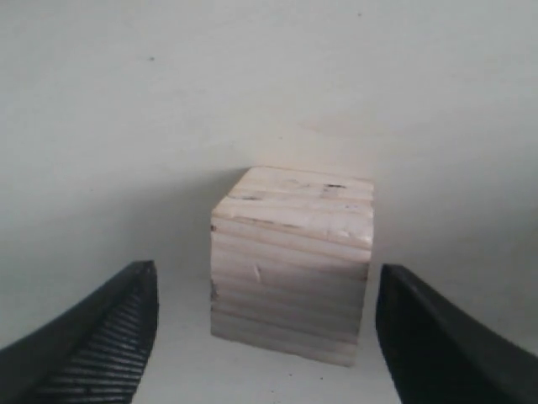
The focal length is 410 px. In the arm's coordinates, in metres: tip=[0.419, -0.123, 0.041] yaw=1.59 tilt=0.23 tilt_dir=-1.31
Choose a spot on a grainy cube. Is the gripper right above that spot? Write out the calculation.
Grainy cube: pixel (290, 266)
Spot straight below the gripper: (281, 267)
Gap right in the picture ≈ 0.003 m
Gap up in the picture ≈ 0.001 m
Picture right, in the arm's axes = (cos(yaw), sin(yaw)) = (cos(1.59), sin(1.59)) = (-0.019, 1.000)
Picture up, in the arm's axes = (-sin(yaw), cos(yaw)) = (-1.000, -0.019)
Move = gap right × picture right + gap up × picture up = 0.003 × (-0.019, 1.000) + 0.001 × (-1.000, -0.019) = (-0.001, 0.003) m
New position = tip + move = (0.419, -0.123) + (-0.001, 0.003) = (0.418, -0.120) m
Distance to move = √((-0.001)² + 0.003²) = 0.003 m
Lined up (within 0.02 m)? 0.003 < 0.02, so yes
